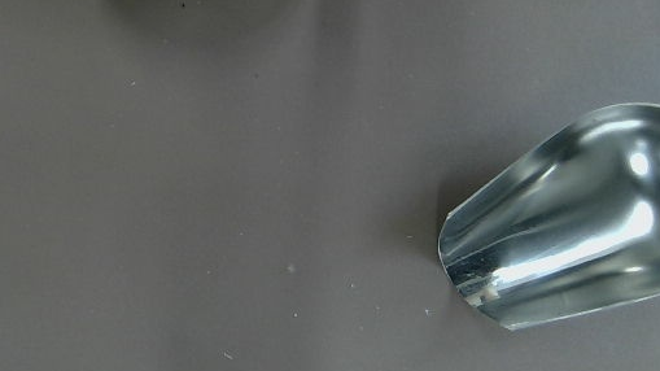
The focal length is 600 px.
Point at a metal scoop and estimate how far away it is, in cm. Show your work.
Pixel: (565, 238)
Opposite edges: (546, 141), (587, 311)
Apparent span = √((587 − 546)² + (311 − 141)²) = 175 px
Physical span ≈ 9.0 cm
Distance from the camera = focal length × physical span / apparent span = 600 × 9.0 / 175 = 30.9 cm
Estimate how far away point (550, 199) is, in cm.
29.9
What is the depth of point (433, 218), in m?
0.347
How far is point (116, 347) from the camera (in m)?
0.360
